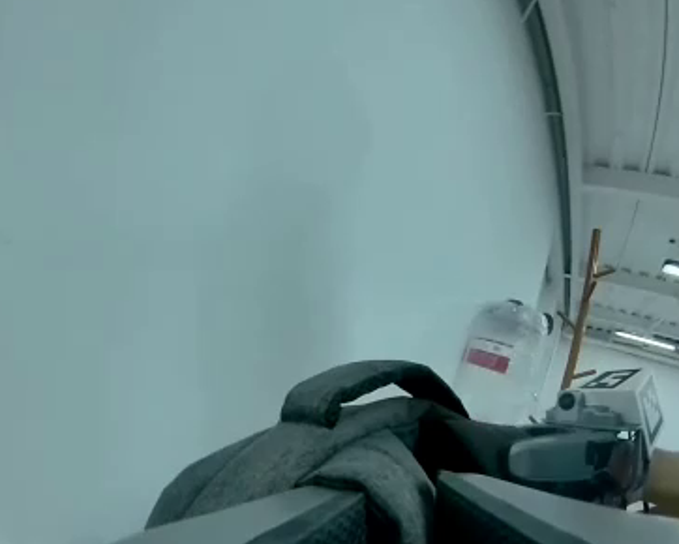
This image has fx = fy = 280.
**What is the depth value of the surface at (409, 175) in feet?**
Roughly 2.1 feet

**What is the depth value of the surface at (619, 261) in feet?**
Roughly 8.2 feet

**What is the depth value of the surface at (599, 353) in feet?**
Roughly 13.6 feet

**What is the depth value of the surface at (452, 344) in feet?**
Roughly 2.9 feet

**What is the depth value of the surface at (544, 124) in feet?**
Roughly 5.1 feet

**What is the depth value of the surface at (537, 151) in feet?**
Roughly 4.7 feet

